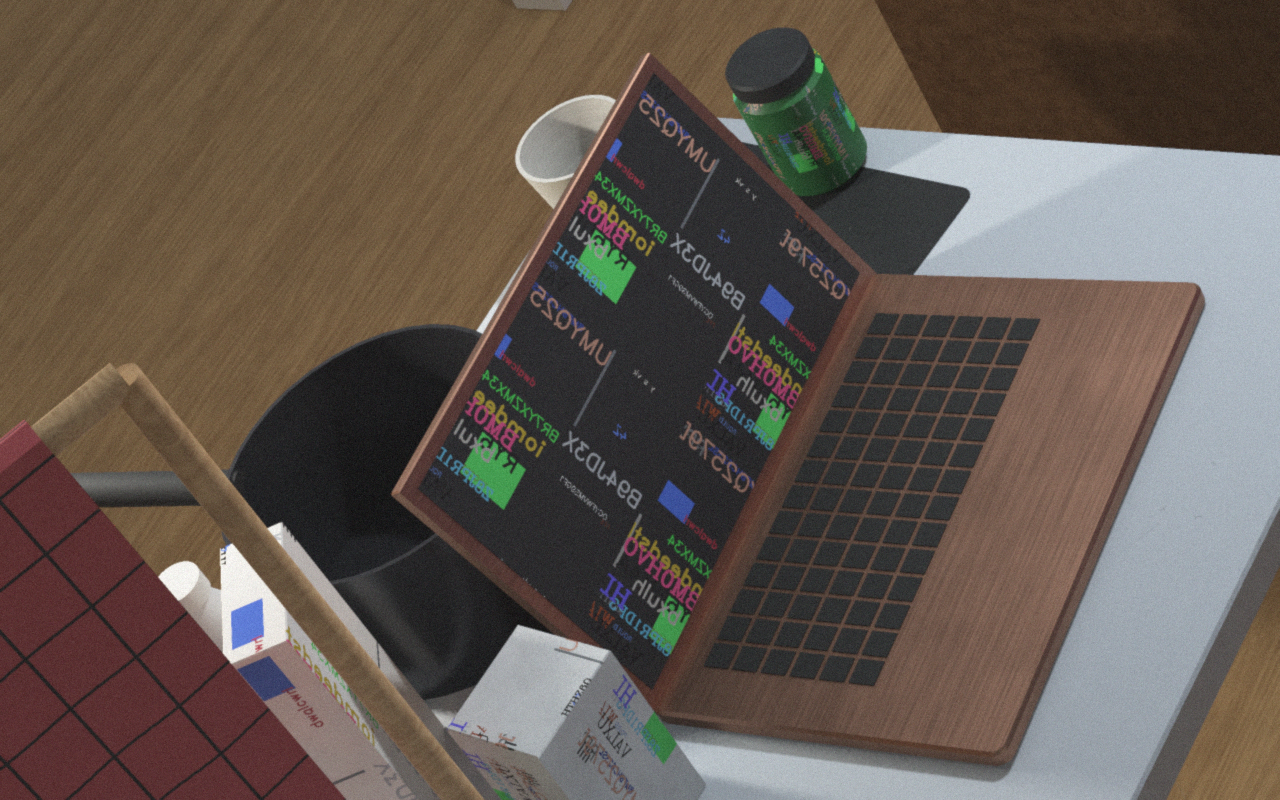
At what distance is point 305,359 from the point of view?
3.56 meters

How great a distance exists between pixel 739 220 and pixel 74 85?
97.21 inches

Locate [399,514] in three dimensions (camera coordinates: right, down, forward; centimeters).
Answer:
(-15.1, 7.2, 197.8)

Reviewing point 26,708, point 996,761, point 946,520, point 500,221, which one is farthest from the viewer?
point 500,221

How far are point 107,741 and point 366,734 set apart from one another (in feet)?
0.87

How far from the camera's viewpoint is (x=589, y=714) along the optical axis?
5.378 feet

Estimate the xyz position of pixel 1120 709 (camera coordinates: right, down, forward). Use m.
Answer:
(0.248, 0.160, 1.634)

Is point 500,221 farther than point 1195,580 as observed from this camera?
Yes

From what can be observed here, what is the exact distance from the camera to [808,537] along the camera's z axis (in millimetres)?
1797

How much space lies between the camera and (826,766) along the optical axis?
169.4 centimetres

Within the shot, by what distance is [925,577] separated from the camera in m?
1.74

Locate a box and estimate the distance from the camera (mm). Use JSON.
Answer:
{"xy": [315, 684], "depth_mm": 1675}

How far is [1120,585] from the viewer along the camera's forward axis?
169.0 cm

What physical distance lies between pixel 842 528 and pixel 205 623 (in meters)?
0.36

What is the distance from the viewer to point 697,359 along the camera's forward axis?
5.982 ft

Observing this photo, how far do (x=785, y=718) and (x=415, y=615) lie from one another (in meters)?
0.23

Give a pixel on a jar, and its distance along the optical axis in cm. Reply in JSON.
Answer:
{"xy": [795, 111], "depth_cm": 196.0}

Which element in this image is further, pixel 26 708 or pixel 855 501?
pixel 855 501

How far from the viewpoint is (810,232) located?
1897mm
